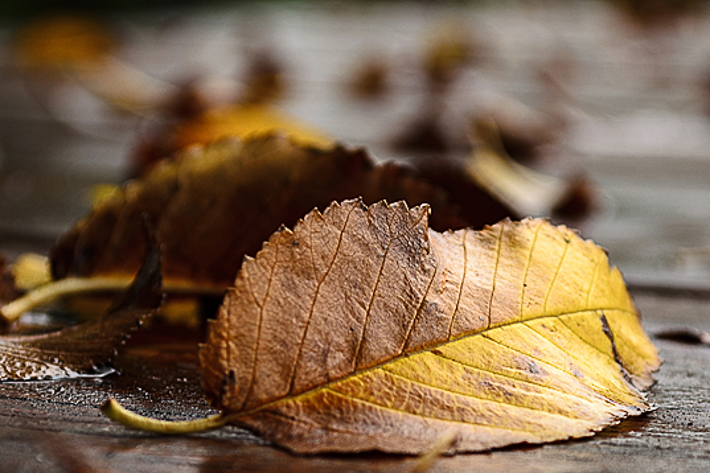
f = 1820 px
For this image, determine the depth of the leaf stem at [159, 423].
Maybe 232 millimetres.

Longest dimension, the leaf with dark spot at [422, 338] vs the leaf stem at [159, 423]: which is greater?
The bigger one is the leaf with dark spot.

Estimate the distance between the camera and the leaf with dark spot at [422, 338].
It's 238 millimetres away.

